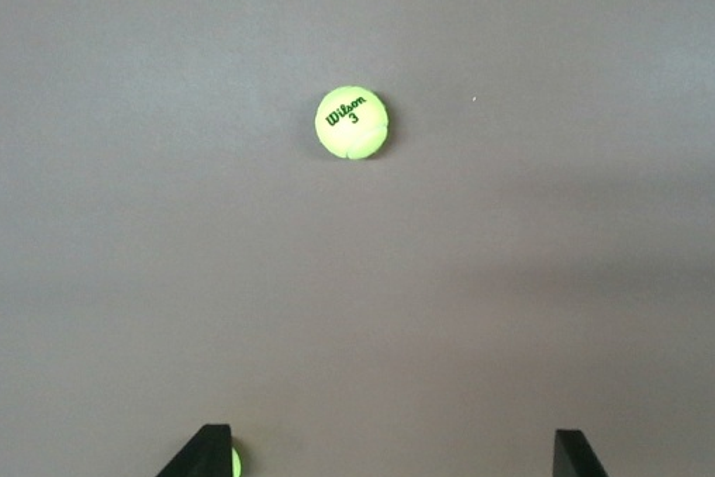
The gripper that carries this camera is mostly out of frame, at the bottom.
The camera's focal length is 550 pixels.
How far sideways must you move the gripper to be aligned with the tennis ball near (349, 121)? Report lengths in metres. 0.061 meters to the left.
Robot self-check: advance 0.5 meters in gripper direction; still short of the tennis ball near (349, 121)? Nope.
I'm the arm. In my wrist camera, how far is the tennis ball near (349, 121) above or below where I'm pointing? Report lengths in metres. 0.152 meters up.
